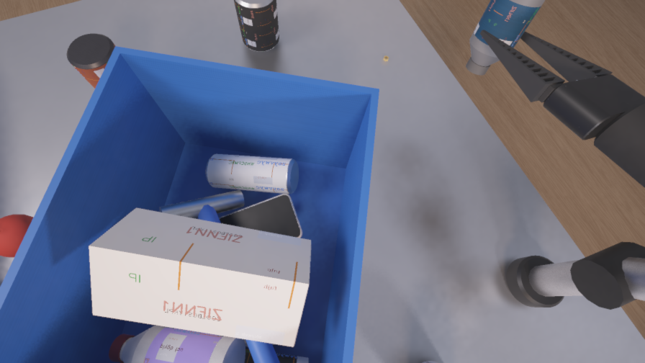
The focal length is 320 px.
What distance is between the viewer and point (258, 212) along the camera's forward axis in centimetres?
47.8

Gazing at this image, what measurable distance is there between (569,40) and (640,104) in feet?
5.733

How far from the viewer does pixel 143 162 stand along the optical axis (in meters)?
0.440

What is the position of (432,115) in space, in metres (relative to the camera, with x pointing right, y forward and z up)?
(0.212, 0.617, 0.126)

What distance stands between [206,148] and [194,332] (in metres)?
0.303

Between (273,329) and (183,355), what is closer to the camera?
(273,329)

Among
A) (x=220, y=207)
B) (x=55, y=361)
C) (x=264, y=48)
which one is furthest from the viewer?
(x=264, y=48)

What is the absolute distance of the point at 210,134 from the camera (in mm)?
515

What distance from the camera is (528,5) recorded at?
373 mm

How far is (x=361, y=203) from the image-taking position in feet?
1.033

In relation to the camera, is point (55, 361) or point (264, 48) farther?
point (264, 48)

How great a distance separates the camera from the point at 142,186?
0.446 m

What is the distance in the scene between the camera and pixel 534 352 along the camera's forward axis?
48.2cm

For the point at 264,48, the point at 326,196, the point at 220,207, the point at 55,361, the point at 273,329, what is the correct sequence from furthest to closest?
the point at 264,48
the point at 326,196
the point at 220,207
the point at 55,361
the point at 273,329

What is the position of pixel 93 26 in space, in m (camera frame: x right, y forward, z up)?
(-0.454, 0.639, 0.308)

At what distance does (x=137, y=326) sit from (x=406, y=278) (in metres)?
0.401

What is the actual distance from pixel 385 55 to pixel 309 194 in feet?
1.112

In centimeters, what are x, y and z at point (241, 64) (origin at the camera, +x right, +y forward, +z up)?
(-15.8, 63.0, 22.9)

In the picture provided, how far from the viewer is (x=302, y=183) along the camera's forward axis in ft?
1.800

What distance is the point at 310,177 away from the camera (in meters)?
0.553

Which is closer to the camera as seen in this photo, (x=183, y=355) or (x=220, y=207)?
(x=183, y=355)

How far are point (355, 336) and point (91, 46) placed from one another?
0.579 m

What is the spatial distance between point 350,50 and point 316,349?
551mm
